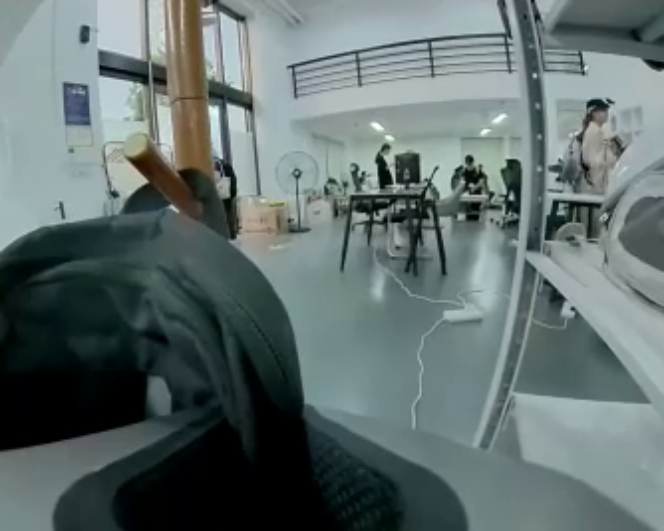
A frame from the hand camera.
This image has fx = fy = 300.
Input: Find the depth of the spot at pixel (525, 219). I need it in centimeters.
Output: 55.4cm.
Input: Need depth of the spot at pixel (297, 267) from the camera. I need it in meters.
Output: 3.142m.
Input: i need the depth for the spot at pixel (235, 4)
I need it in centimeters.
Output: 426.3cm.
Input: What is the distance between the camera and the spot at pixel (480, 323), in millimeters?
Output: 1877mm.
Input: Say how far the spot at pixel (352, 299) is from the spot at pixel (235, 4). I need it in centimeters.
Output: 569.0cm.
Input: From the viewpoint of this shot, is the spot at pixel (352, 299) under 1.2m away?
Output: No.
